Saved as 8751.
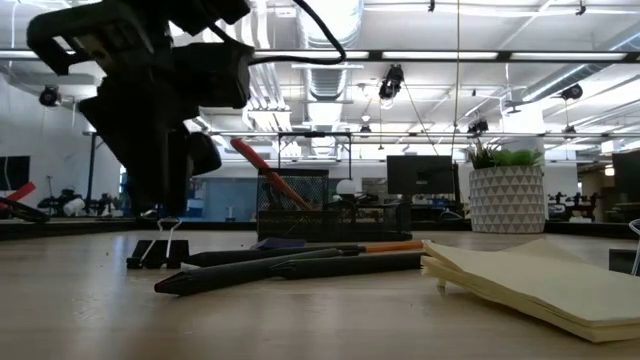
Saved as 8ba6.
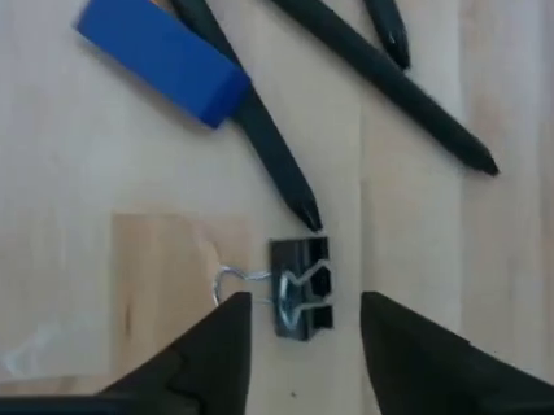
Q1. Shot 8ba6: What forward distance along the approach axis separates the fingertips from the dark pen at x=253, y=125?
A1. Around 5.2 cm

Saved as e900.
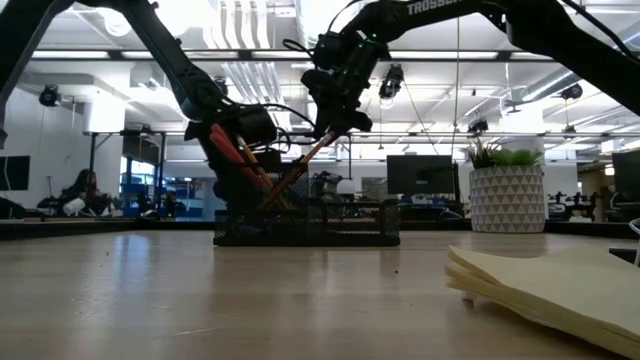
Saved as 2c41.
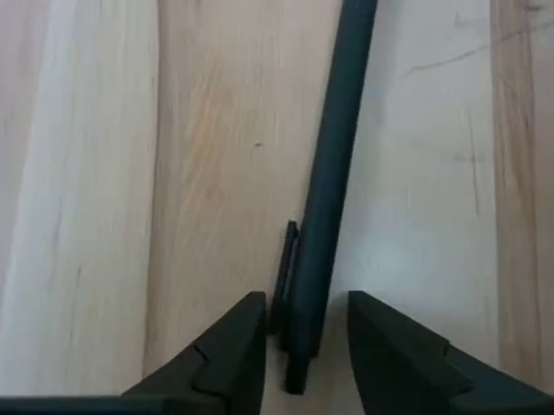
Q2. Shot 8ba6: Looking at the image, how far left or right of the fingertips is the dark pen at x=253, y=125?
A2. Left: 1.6 cm

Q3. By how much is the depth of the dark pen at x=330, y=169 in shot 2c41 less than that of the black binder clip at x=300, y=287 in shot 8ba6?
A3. 3.3 cm

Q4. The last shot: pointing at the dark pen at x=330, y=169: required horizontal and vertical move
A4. Right: 0.5 cm, up: 3.5 cm

